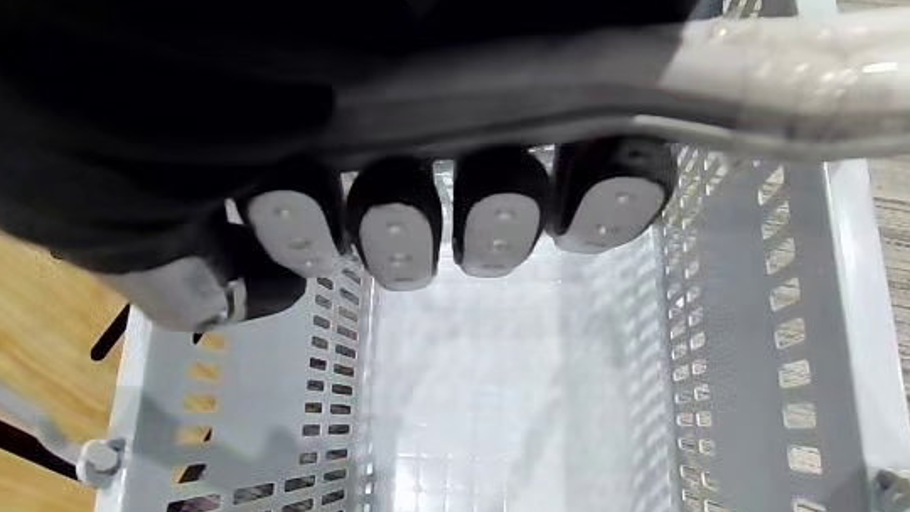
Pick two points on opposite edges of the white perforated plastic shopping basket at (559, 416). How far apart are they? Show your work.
Physical size ≈ 23.3 cm
Edges: (113, 416), (907, 416)
Apparent size = 907 - 113 = 794 px
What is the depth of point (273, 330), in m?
0.265
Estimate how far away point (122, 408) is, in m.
0.182
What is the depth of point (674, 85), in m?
0.064
